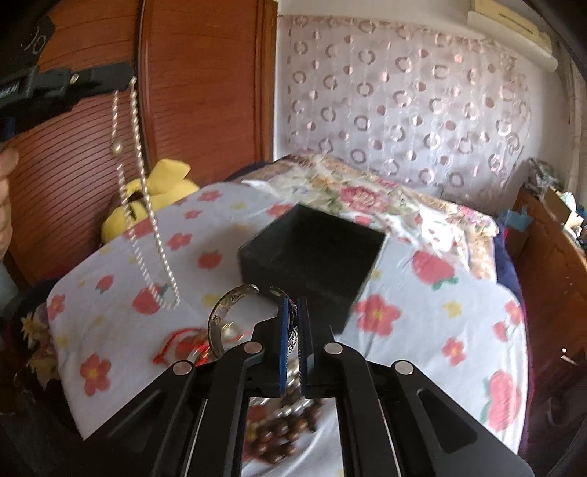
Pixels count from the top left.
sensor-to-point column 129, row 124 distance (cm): 59.0
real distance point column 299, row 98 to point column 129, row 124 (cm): 171.6
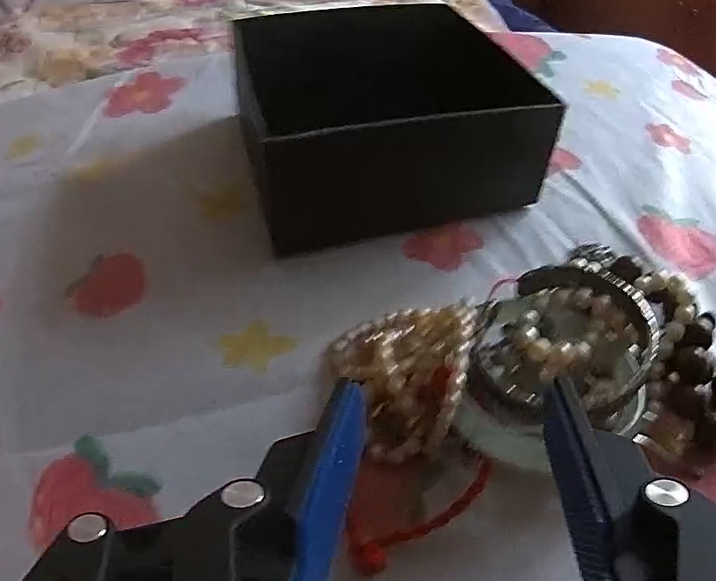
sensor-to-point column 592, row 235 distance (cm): 23.3
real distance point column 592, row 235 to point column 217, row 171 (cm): 18.5
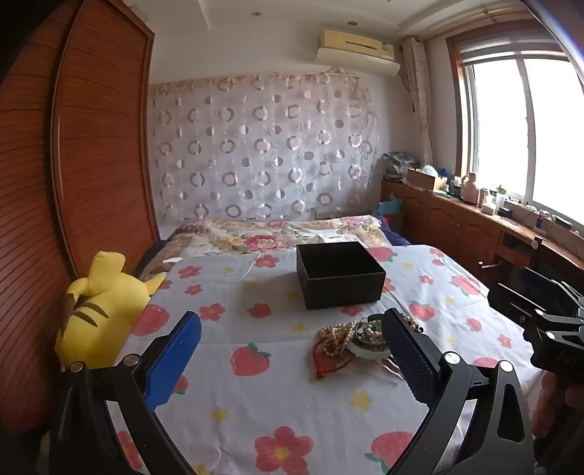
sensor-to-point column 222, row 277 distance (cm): 43.0
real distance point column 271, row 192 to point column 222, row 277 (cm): 182.8
